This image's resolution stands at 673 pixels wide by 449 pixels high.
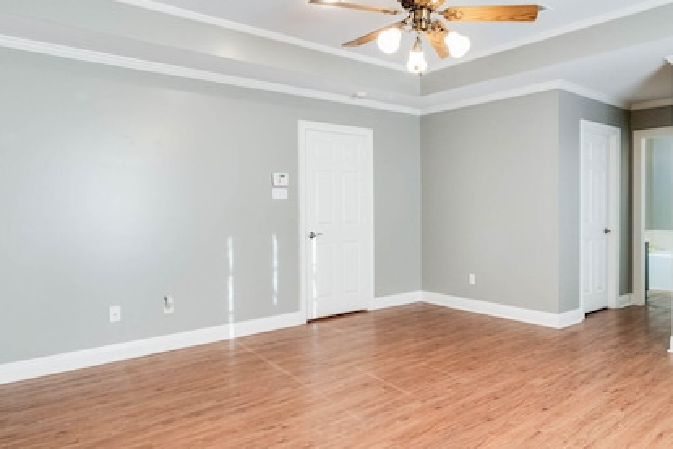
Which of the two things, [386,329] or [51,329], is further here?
[386,329]

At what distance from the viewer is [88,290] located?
426cm

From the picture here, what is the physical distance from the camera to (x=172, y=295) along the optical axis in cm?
463

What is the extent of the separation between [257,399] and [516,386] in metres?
1.82

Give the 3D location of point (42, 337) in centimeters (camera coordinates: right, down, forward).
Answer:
(-223, 87, 410)

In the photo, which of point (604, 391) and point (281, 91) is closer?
point (604, 391)

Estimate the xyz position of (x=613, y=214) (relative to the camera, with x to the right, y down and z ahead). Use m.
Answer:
(3.40, -0.12, 5.60)

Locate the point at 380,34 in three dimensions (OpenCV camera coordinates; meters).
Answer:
(0.26, -1.11, 2.82)

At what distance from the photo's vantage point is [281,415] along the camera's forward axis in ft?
10.3

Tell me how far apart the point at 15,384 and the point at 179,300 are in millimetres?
1277

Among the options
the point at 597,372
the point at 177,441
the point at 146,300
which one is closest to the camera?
the point at 177,441

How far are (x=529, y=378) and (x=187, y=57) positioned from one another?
374 cm

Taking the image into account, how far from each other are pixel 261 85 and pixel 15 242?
2.47m

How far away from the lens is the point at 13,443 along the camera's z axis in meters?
2.97

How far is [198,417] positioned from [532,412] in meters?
2.09

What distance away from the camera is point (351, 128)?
5.70 metres

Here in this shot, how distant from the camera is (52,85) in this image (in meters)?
4.11

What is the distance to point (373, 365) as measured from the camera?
3.98 m

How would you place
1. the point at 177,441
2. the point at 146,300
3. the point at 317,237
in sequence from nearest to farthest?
1. the point at 177,441
2. the point at 146,300
3. the point at 317,237

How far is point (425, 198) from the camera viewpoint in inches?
249

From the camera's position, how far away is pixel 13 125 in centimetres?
399

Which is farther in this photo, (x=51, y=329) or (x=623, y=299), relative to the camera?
(x=623, y=299)

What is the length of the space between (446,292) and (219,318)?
278cm
